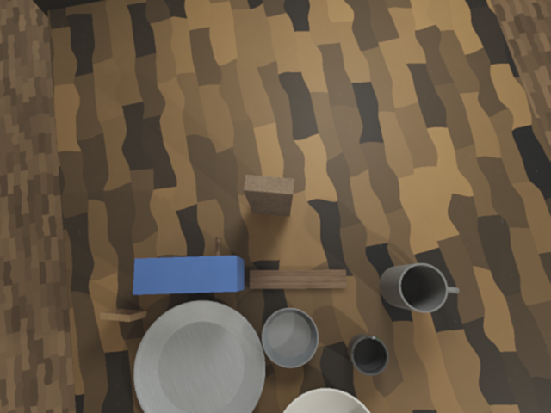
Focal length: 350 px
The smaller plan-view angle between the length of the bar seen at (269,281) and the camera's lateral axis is 0 degrees.
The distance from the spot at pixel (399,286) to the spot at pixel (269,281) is 227 millimeters.
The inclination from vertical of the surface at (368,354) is 90 degrees.
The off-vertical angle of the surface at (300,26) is 90 degrees.
